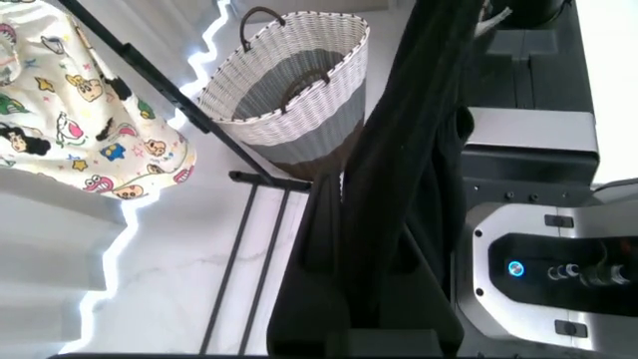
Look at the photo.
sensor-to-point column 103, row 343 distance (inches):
47
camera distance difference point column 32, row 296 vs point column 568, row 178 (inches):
29
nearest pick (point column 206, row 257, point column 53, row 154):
point column 53, row 154
